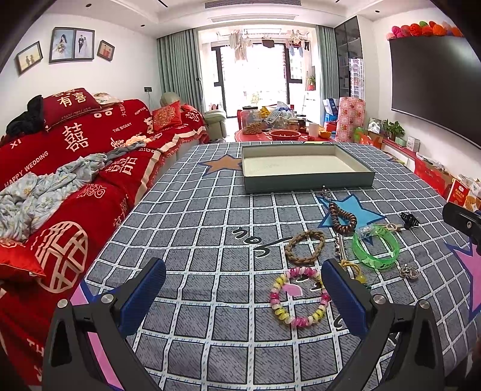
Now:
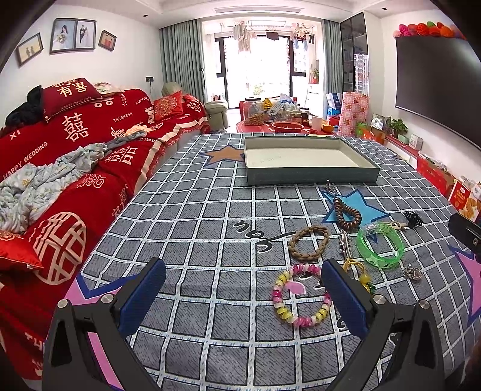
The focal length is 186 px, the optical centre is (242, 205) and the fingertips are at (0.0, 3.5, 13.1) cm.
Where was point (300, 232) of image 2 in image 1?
[297, 237]
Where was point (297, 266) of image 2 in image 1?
[294, 270]
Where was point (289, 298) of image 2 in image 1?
[286, 300]
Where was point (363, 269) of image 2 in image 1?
[359, 270]
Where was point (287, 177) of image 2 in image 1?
[283, 184]
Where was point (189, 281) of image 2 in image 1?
[190, 286]
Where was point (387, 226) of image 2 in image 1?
[382, 229]
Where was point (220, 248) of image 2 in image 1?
[219, 254]
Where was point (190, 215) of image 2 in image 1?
[190, 224]
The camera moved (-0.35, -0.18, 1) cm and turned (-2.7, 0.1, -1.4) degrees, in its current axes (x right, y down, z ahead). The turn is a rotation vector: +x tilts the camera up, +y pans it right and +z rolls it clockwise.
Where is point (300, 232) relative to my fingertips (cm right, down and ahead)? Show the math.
Same point in image 1: (297, 237)
Lens distortion: small
Corrected for the turn = (297, 237) rotated by (2.7, -0.1, 1.4) degrees = (296, 229)
Disparity in x = 296 - 300 = -4 px, too small to triangulate
Depth ~ 22.7 cm
Right of the camera ~ 7.4 cm
Down from the camera ~ 3.4 cm
From the fingertips = (right, down, depth) - fingertips = (7.4, 3.4, 22.7) - (0.0, 3.5, 13.1) = (7.4, -0.1, 9.6) cm
Is that point where the fingertips would close? no
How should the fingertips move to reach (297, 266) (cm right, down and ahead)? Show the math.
Same point in image 1: (294, 270)
Lens distortion: small
Corrected for the turn = (294, 270) rotated by (2.7, -0.1, 1.4) degrees = (291, 262)
Disparity in x = 291 - 297 = -6 px, too small to triangulate
Depth ~ 18.5 cm
Right of the camera ~ 5.9 cm
Down from the camera ~ 6.5 cm
From the fingertips = (right, down, depth) - fingertips = (5.9, 6.5, 18.5) - (0.0, 3.5, 13.1) = (5.9, 3.0, 5.4) cm
Is that point where the fingertips would close? no
